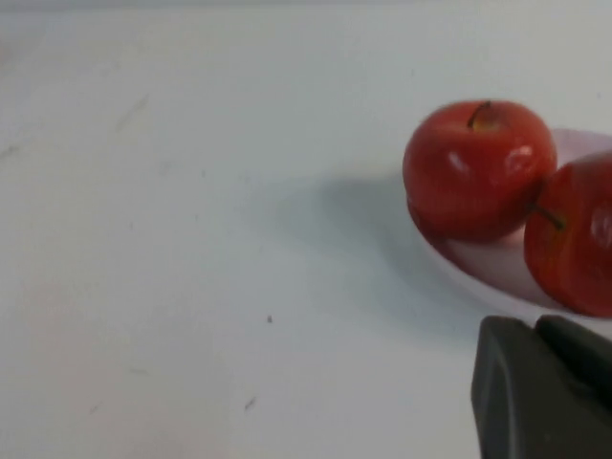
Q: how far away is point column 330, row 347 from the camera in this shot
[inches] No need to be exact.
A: The depth is 11in.
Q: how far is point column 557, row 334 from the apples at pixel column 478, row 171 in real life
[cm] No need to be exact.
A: Approximately 20cm.
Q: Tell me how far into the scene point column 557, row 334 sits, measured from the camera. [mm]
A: 102mm from the camera.
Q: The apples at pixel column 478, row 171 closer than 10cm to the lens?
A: Nope
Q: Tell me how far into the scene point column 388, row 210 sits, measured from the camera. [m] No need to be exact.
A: About 0.36m.
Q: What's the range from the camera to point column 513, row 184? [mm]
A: I'd say 286mm.
